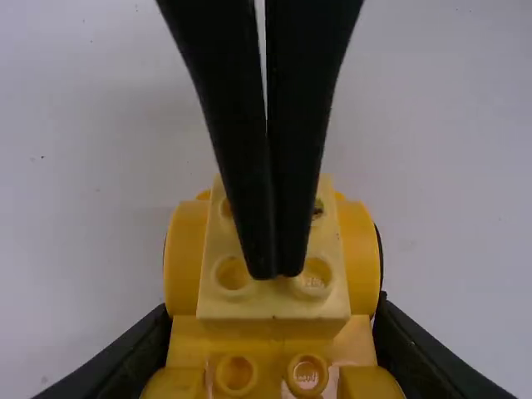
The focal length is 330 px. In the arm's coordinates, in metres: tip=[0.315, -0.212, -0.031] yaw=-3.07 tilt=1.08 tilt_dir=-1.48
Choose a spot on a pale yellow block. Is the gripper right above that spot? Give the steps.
Pale yellow block: pixel (271, 297)
Where the gripper would land: (274, 320)
Offset right in the picture: about 0.001 m
Offset up in the picture: about -0.003 m
Picture right, in the arm's axes = (cos(yaw), sin(yaw)) = (cos(-3.07), sin(-3.07)) = (-0.997, -0.072)
Picture up, in the arm's axes = (-sin(yaw), cos(yaw)) = (0.072, -0.997)
Move = offset right * picture right + offset up * picture up = 0.001 * (-0.997, -0.072) + (-0.003) * (0.072, -0.997) = (-0.001, 0.003) m
Target = tip + move = (0.315, -0.212) + (-0.001, 0.003) = (0.314, -0.209) m
Distance to move = sqrt((-0.001)^2 + 0.003^2) = 0.003 m
Lined up (within 0.02 m)? 0.003 < 0.02, so yes
